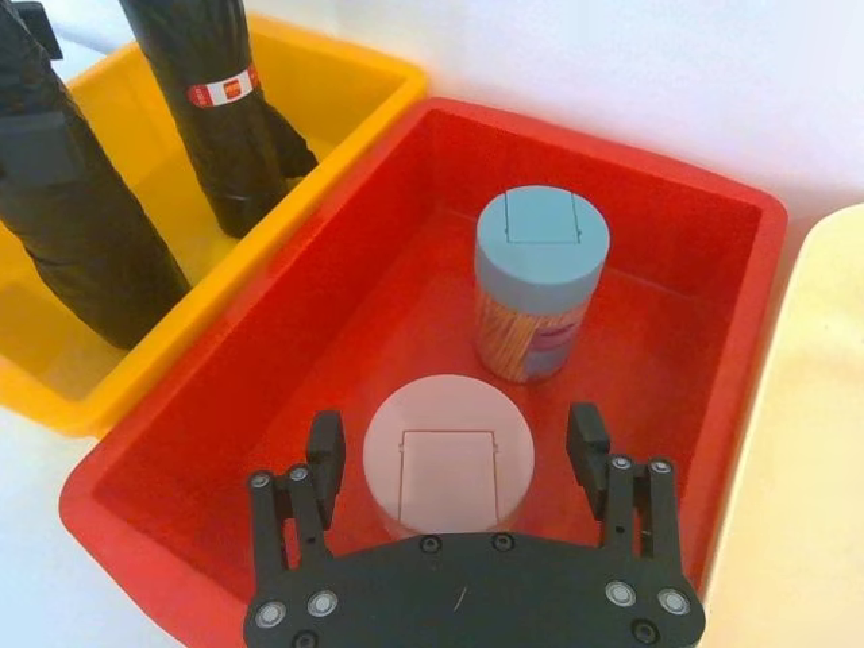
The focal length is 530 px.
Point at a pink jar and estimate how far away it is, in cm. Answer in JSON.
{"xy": [446, 473], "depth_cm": 15.3}
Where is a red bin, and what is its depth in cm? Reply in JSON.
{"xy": [675, 258], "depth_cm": 26.1}
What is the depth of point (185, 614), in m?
0.142
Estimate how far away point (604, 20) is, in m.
0.230
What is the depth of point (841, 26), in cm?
19.2
